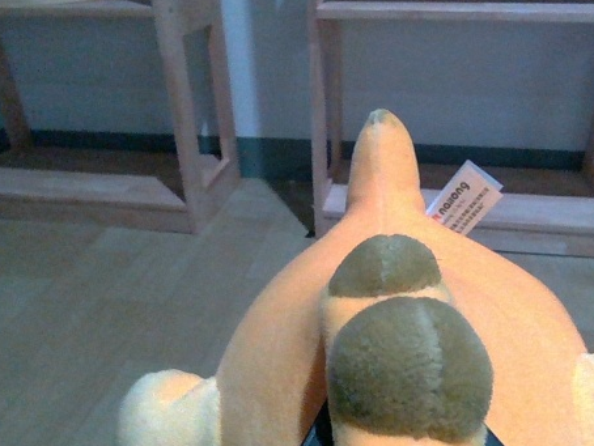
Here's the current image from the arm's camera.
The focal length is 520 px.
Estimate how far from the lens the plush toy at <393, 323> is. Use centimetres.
approx. 6.7 centimetres
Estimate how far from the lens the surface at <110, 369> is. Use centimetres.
approx. 83.7 centimetres
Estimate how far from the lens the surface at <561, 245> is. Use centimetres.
approx. 102.9 centimetres
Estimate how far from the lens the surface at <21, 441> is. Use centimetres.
approx. 72.2 centimetres
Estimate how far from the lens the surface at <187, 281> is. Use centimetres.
approx. 102.9 centimetres
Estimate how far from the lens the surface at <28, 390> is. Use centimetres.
approx. 80.2 centimetres
